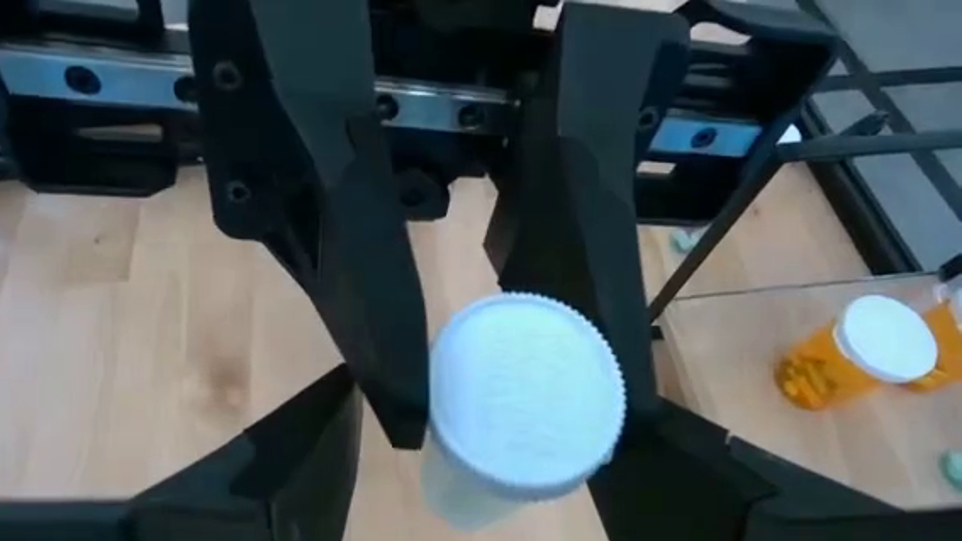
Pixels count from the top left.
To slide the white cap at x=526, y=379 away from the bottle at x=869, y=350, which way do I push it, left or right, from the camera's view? left
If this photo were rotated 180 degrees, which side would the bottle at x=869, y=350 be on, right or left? left
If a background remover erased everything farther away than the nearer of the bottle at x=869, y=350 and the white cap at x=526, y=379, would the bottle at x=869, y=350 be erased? yes
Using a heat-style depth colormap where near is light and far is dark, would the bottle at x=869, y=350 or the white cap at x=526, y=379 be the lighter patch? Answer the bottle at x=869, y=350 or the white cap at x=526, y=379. the white cap
